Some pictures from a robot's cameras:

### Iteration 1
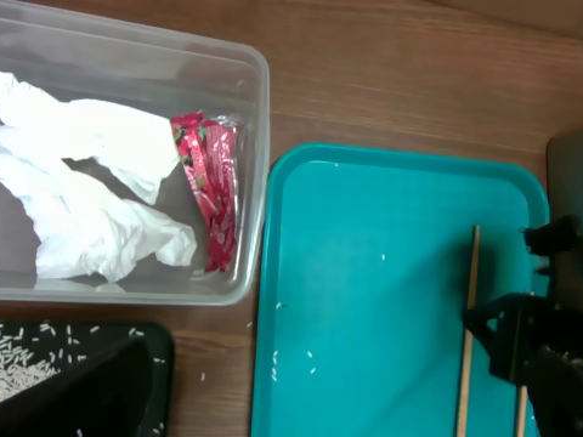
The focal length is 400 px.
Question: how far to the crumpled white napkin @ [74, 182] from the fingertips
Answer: 0.305 m.

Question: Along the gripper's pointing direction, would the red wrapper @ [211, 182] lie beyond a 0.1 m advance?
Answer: Yes.

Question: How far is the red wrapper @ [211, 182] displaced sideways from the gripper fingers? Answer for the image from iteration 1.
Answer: 0.110 m left.


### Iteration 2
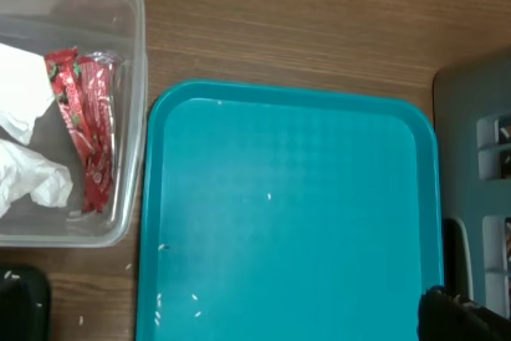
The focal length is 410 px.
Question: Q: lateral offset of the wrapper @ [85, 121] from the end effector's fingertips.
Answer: 0.119 m left.


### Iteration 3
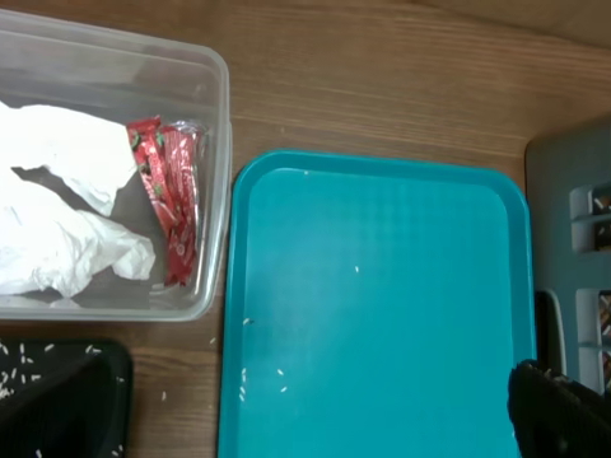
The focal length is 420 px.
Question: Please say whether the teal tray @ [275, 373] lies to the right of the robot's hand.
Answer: No.

